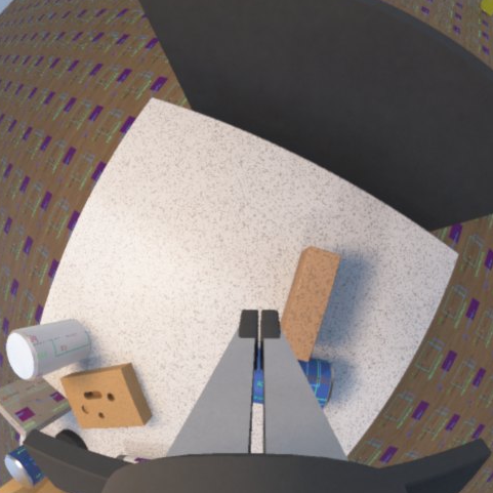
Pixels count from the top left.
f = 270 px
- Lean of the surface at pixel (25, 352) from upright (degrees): 89 deg
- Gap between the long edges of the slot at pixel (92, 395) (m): 0.012 metres
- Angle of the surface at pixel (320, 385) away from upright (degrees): 68 deg
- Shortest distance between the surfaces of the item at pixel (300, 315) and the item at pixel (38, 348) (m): 0.274 metres
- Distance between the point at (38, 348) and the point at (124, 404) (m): 0.140 metres
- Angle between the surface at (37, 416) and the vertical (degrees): 0 deg
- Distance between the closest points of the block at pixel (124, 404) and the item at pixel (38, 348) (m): 0.019 metres
